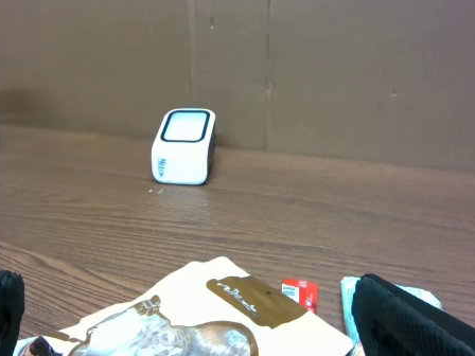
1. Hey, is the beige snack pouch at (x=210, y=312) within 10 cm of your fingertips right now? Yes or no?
No
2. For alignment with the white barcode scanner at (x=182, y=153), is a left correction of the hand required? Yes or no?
Yes
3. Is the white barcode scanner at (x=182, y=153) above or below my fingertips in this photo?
Above
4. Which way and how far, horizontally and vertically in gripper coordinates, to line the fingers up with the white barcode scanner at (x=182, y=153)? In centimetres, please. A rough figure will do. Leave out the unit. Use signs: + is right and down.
[-1, 13]
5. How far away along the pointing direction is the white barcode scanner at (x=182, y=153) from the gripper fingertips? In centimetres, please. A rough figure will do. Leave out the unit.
41
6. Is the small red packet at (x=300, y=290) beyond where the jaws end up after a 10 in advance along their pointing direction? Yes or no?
No
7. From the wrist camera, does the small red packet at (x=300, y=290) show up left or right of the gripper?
right
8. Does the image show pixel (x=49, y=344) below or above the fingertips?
Below
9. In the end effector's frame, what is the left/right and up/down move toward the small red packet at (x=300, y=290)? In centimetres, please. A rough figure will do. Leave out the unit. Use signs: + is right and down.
[10, 17]
